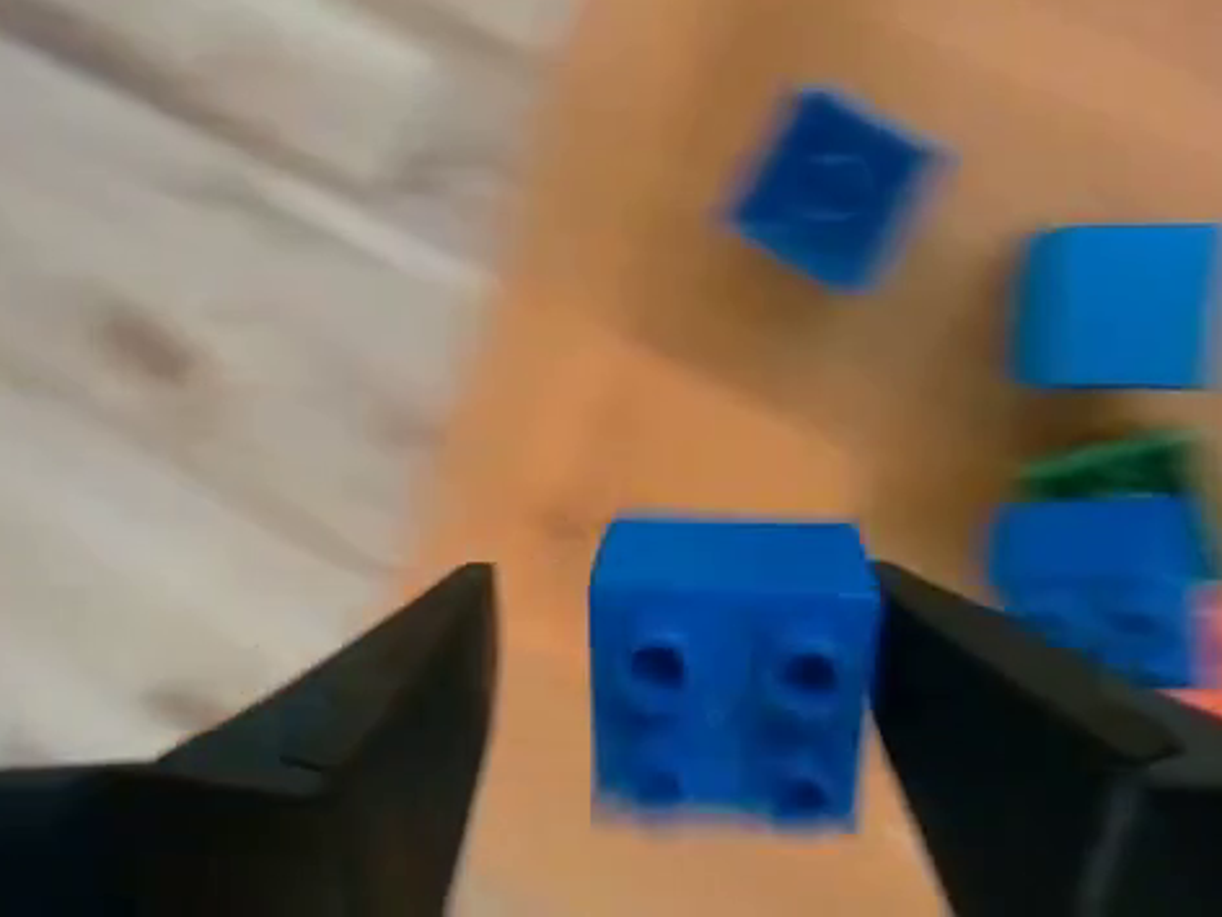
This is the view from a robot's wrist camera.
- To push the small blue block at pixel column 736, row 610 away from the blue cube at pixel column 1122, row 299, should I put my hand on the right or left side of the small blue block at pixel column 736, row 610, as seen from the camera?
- Right.
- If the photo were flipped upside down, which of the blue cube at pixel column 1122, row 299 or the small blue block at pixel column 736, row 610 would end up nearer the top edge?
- The small blue block.
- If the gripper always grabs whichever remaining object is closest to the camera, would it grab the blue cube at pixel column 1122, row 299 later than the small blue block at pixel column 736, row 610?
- Yes.
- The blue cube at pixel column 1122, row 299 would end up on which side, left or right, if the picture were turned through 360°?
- Right.
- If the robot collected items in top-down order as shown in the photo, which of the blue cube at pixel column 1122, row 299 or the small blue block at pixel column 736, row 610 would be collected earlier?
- The blue cube.
